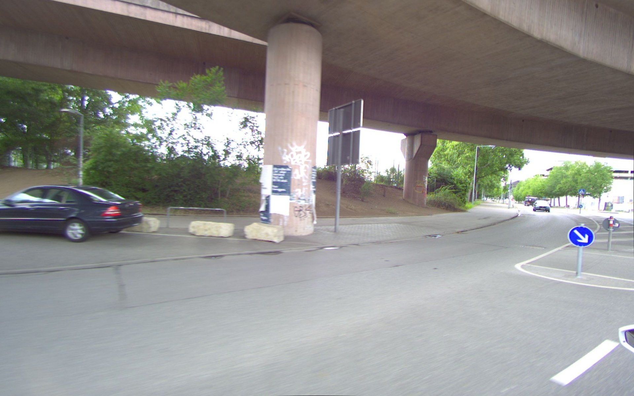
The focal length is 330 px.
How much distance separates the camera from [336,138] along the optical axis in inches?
493

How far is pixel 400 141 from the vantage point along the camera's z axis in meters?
30.2

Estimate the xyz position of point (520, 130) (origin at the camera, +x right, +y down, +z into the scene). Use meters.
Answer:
(17.75, -5.95, 28.66)

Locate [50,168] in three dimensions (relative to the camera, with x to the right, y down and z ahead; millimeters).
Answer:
(-17628, -1999, 21289)

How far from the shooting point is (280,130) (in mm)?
11053

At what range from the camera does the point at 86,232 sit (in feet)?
28.4

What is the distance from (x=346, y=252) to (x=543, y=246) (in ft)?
22.2

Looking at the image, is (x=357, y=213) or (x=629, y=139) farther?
(x=629, y=139)

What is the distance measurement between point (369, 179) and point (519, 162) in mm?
36394

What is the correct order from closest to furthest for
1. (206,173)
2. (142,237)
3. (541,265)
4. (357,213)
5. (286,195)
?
(541,265) < (142,237) < (286,195) < (206,173) < (357,213)

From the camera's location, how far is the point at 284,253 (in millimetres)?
8210

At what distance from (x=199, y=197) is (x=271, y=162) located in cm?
705

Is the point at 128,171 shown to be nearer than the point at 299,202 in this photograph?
No

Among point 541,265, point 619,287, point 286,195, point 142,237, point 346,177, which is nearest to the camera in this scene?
point 619,287

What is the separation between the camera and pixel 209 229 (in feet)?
34.1

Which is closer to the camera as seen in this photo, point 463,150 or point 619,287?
point 619,287

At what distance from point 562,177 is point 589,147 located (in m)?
61.6

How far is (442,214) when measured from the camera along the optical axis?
862 inches

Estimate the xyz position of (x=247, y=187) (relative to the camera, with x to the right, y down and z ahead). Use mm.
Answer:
(-4447, -780, 19998)

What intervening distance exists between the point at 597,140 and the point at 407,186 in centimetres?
1783

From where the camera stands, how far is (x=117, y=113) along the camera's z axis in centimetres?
2768

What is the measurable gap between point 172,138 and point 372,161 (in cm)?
1888

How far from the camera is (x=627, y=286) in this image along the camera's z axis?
5.76 meters
